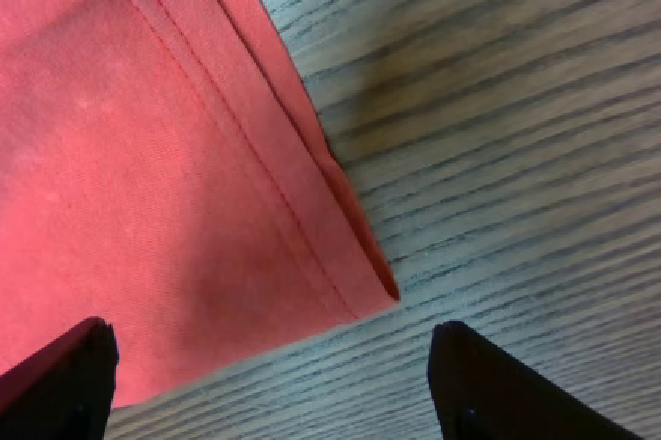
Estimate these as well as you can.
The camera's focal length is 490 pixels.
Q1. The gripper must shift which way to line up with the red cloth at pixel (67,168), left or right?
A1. Left, I think.

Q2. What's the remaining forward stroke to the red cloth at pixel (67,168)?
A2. Around 6.2 cm to go.

